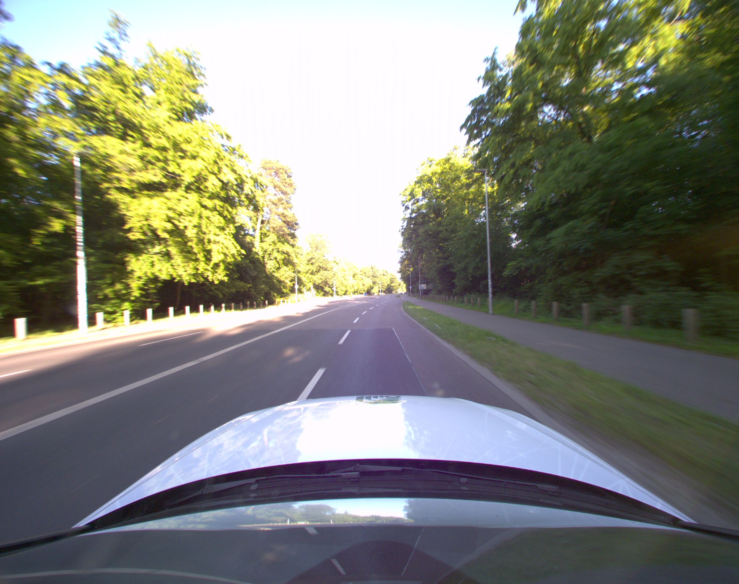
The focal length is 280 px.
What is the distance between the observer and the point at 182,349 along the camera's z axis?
793 centimetres

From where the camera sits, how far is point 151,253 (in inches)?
705

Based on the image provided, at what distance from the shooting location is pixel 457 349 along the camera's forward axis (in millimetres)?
7373

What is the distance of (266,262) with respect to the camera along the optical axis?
4205cm

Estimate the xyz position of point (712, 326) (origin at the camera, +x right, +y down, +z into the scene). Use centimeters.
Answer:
(848, 89, 694)

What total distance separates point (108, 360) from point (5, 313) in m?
10.1

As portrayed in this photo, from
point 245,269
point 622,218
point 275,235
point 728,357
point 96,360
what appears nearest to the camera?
point 728,357

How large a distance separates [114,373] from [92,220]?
1839cm

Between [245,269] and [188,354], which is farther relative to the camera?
[245,269]

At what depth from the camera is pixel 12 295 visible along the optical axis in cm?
1196

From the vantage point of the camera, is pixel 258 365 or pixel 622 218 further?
pixel 622 218

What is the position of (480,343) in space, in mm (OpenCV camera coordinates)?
(2893, 1427, 7536)

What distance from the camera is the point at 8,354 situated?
7.52 meters

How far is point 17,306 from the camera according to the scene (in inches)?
479

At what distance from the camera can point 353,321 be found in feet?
50.1

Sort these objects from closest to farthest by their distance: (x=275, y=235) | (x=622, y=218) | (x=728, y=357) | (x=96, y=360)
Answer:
(x=728, y=357) < (x=96, y=360) < (x=622, y=218) < (x=275, y=235)

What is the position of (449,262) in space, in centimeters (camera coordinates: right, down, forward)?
(857, -318, 3161)

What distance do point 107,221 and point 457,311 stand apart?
22.8 meters

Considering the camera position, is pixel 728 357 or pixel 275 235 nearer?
pixel 728 357

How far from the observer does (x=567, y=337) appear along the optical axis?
27.2 ft

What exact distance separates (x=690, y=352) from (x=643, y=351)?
2.65 ft

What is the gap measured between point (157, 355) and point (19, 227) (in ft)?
58.5

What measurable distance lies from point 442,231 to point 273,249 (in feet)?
79.2
